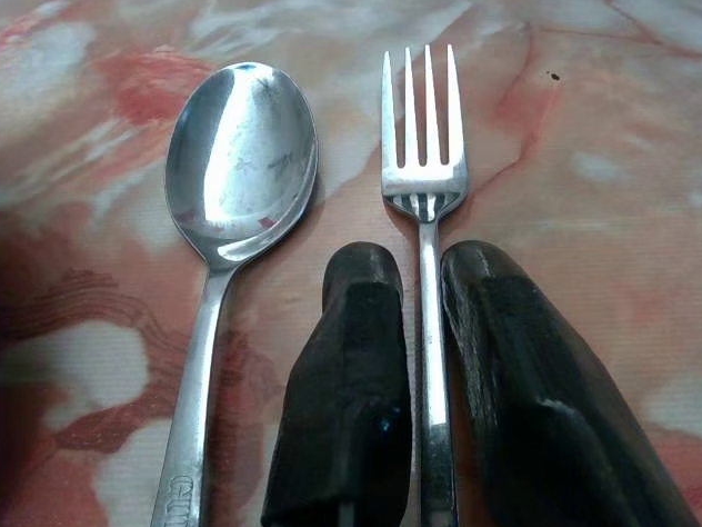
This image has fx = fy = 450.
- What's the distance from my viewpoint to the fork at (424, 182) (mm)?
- Roughly 121 millimeters from the viewpoint.
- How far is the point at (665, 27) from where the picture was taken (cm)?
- That's 16.0 centimeters.
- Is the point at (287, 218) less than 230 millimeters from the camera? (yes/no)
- Yes.
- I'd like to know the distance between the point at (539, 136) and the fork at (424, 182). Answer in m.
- Estimated: 0.043 meters.
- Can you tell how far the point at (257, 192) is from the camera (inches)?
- Its depth is about 4.4 inches.
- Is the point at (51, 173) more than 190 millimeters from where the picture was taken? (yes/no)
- No.
